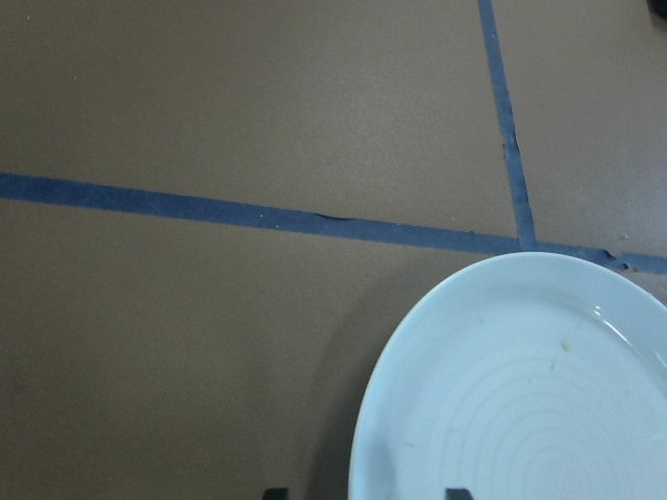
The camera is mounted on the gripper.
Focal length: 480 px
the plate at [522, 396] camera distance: 19.8 cm
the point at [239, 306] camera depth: 17.8 cm
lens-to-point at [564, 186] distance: 25.0 cm
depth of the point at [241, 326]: 17.6 cm
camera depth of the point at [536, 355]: 20.6 cm
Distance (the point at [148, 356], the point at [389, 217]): 11.1 cm
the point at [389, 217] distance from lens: 21.1 cm
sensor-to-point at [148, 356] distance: 16.2 cm
